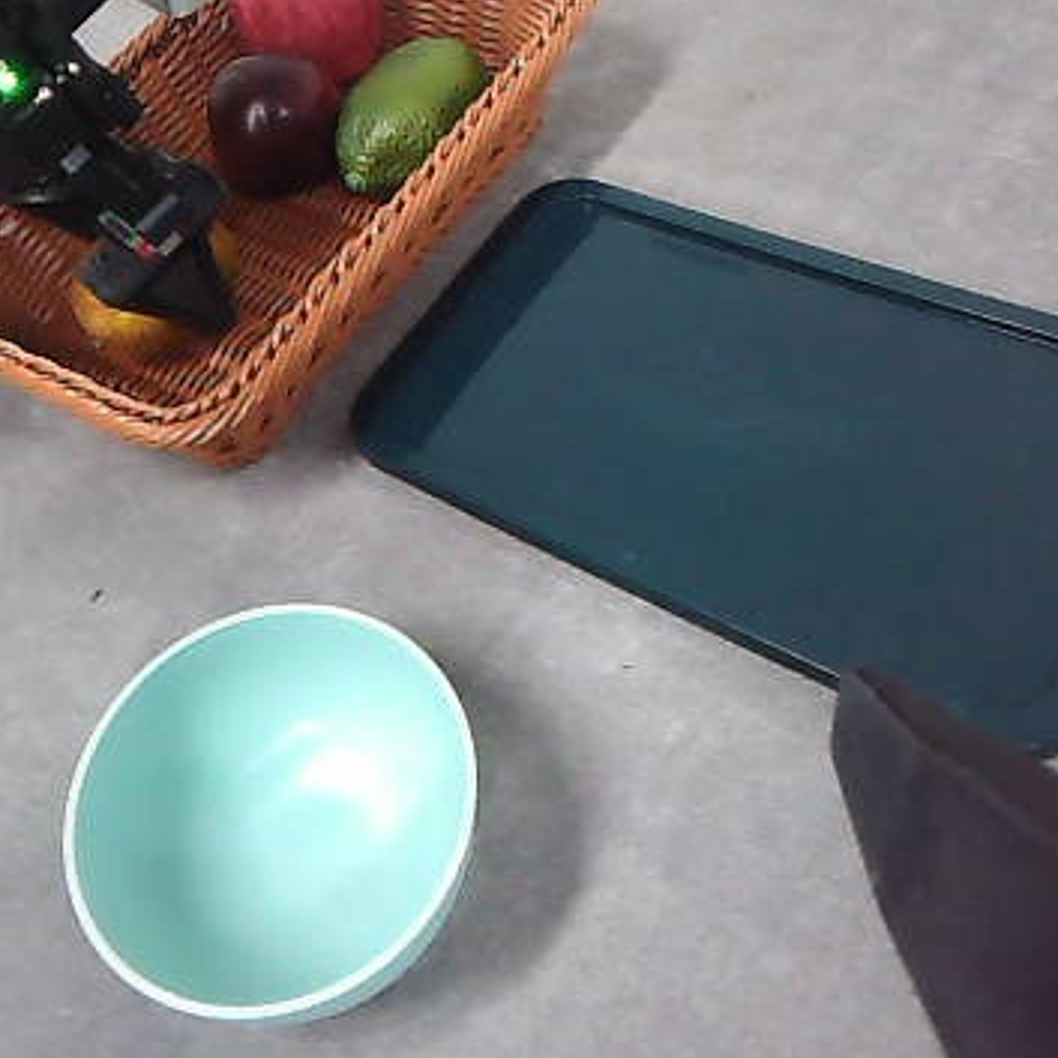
Suppose a camera move to centre the dark tray at column 792, row 442 is too large. Which side of centre will the dark tray at column 792, row 442 end up on, left or right?
A) left
B) right
A)
If a gripper can open just wide enough to grasp the dark tray at column 792, row 442, can it open wide enough to grasp the green fruit at column 409, row 112?
A) yes
B) no
A)
When carrying the green fruit at column 409, row 112 past obstacles, does the arm need more clearance than with the dark tray at column 792, row 442?
A) yes
B) no
B)
